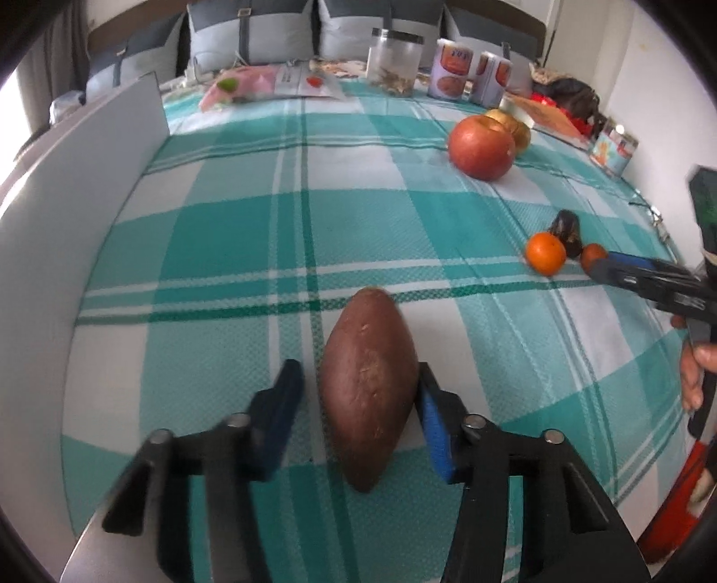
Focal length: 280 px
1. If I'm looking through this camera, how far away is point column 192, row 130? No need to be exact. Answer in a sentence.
Along the camera's viewing axis, point column 192, row 130 is 263 millimeters out.
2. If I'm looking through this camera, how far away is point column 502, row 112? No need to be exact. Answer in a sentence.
Along the camera's viewing axis, point column 502, row 112 is 251 millimeters out.
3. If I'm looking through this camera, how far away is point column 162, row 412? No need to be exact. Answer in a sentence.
Along the camera's viewing axis, point column 162, row 412 is 105 millimeters out.
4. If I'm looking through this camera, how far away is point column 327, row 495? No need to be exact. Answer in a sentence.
Along the camera's viewing axis, point column 327, row 495 is 96 millimeters out.
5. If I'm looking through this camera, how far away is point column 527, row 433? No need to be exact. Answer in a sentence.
Along the camera's viewing axis, point column 527, row 433 is 112 millimeters out.
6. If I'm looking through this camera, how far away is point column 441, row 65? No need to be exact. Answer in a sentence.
Along the camera's viewing axis, point column 441, row 65 is 329 millimeters out.
